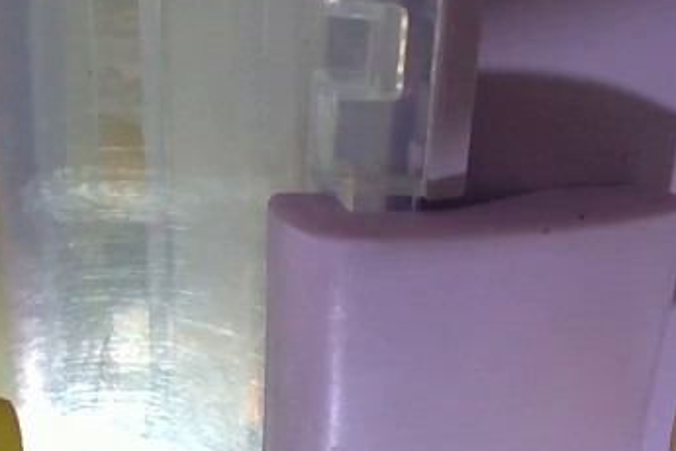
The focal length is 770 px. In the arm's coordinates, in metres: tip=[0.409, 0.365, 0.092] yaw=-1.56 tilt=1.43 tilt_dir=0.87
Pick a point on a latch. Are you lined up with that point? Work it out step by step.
Latch: at (469, 377)
Spot straight below the gripper: (489, 419)
Gap right in the picture ≈ 0.010 m (as if seen from straight overhead; perspective puts the point's pixel left of the landing spot)
Gap up in the picture ≈ 0.006 m
Picture right, in the arm's axes = (cos(yaw), sin(yaw)) = (cos(-1.56), sin(-1.56)) = (0.011, -1.000)
Picture up, in the arm's axes = (-sin(yaw), cos(yaw)) = (1.000, 0.011)
Move = gap right × picture right + gap up × picture up = 0.010 × (0.011, -1.000) + 0.006 × (1.000, 0.011) = (0.006, -0.010) m
New position = tip + move = (0.409, 0.365) + (0.006, -0.010) = (0.415, 0.355) m
Length of the move = √(0.006² + (-0.010)²) = 0.012 m
Lined up (within 0.02 m)? 0.012 < 0.02, so yes
